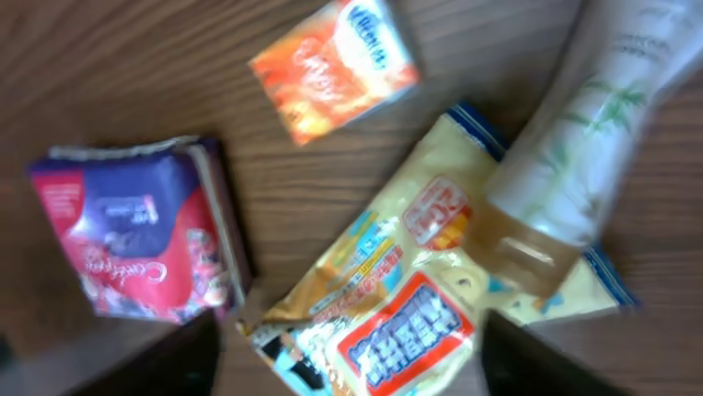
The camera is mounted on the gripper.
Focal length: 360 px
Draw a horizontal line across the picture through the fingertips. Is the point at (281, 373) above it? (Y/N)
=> N.
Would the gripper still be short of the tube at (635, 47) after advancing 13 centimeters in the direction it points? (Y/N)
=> N
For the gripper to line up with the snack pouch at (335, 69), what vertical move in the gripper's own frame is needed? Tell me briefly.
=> I'd say 5.5 centimeters up.
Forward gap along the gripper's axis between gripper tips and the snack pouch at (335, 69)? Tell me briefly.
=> Around 11.1 centimeters to go.
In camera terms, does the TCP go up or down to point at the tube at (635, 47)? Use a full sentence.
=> It has to go up to point at the tube at (635, 47).
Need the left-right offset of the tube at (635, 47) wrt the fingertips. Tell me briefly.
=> My estimate is 9.4 centimeters right.
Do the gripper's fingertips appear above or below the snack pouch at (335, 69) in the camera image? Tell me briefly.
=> In the camera image, the gripper's fingertips are below the snack pouch at (335, 69).
